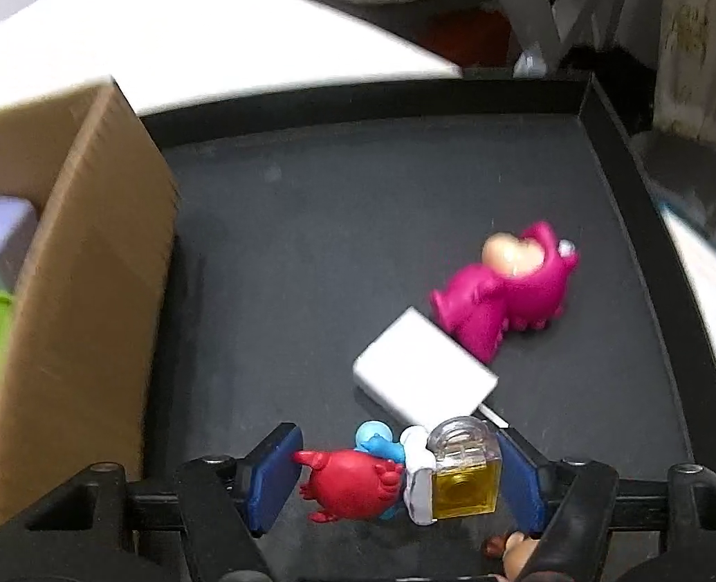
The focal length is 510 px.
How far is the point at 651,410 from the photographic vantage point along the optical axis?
0.186 meters

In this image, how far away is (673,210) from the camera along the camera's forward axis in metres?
0.726

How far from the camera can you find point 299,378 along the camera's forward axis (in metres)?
0.207

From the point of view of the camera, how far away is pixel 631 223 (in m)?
0.228

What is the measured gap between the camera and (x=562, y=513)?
7.1 centimetres

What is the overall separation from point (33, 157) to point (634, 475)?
0.290 metres

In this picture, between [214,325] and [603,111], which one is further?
[603,111]

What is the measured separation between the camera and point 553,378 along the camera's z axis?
0.198 m

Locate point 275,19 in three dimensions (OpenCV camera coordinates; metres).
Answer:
(-0.069, -0.215, 0.368)

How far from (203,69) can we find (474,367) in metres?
0.290

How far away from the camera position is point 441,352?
7.44 inches

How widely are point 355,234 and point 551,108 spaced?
141 millimetres

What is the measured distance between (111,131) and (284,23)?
0.242 metres

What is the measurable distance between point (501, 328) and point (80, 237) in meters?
0.162

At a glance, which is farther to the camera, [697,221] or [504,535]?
[697,221]

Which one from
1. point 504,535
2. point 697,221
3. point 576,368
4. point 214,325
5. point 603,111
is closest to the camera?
point 504,535

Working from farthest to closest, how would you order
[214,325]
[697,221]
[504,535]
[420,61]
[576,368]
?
1. [697,221]
2. [420,61]
3. [214,325]
4. [576,368]
5. [504,535]

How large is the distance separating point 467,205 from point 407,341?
3.47 inches

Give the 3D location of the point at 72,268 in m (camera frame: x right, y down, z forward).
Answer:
(-0.094, -0.008, 0.151)

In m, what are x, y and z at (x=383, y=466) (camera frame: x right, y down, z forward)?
(0.006, 0.043, 0.122)

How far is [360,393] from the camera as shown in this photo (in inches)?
7.96

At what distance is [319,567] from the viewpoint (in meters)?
0.167

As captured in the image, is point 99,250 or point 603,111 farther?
point 603,111
